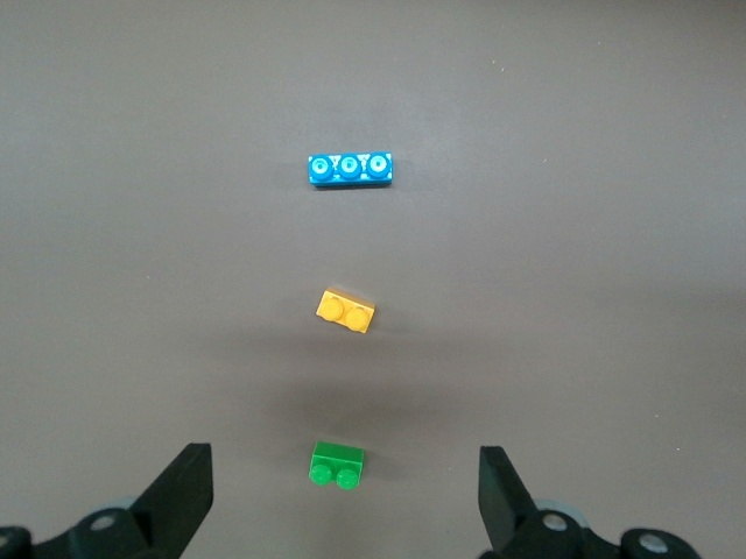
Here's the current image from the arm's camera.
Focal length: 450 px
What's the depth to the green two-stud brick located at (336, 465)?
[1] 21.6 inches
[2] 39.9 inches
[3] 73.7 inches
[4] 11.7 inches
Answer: [1] 21.6 inches
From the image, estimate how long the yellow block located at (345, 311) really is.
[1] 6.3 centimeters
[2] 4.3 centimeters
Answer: [1] 6.3 centimeters
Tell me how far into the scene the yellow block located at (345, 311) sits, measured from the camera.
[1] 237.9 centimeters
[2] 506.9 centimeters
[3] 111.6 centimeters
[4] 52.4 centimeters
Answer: [4] 52.4 centimeters
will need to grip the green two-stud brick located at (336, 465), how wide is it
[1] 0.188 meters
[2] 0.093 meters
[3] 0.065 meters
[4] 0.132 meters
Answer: [3] 0.065 meters
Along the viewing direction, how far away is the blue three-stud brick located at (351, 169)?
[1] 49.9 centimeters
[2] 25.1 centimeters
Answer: [1] 49.9 centimeters
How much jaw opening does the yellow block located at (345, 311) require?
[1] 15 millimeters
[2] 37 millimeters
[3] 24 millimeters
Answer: [2] 37 millimeters
